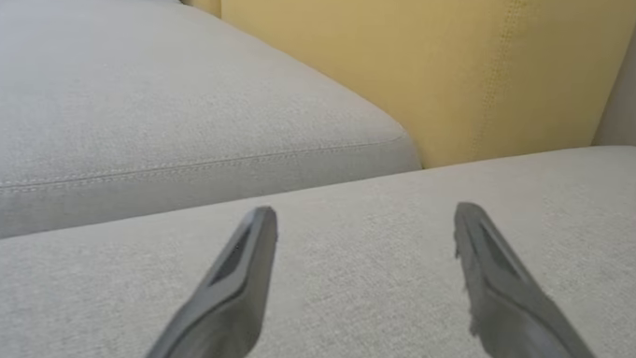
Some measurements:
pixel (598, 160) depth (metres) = 0.50
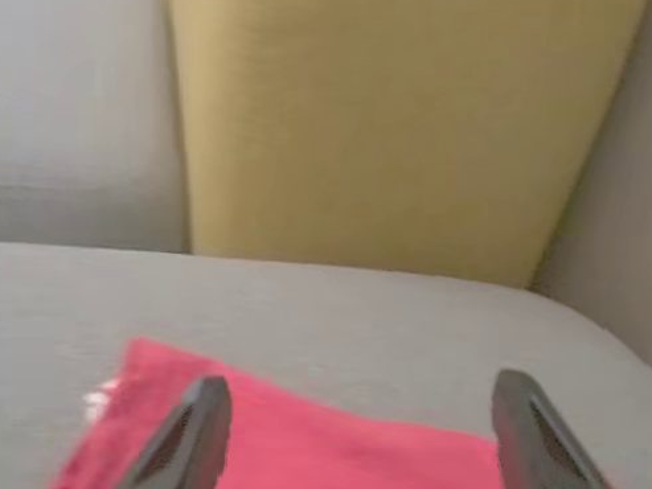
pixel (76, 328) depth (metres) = 0.30
